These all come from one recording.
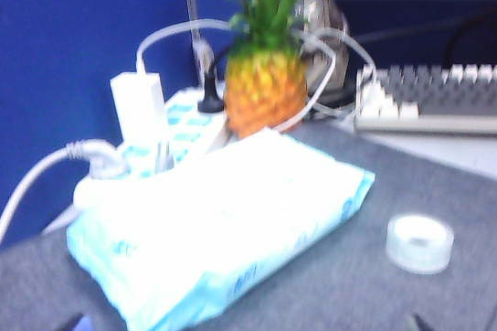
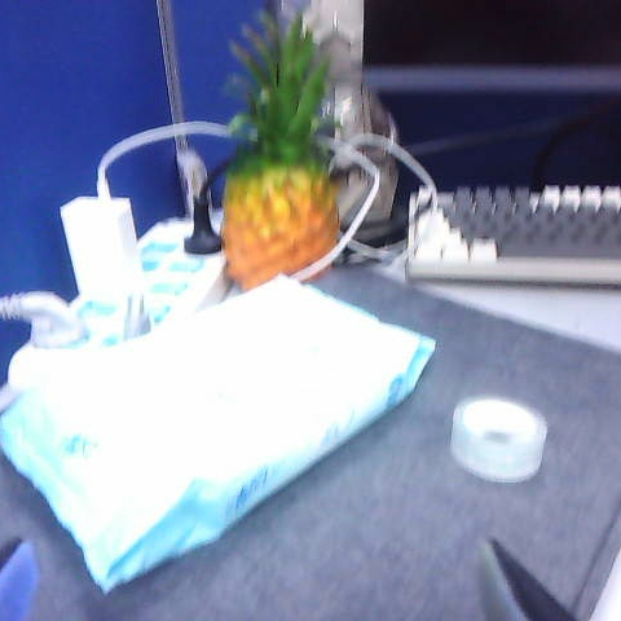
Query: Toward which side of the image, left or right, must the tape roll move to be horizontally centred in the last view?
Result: left
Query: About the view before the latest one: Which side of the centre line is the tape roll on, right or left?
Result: right
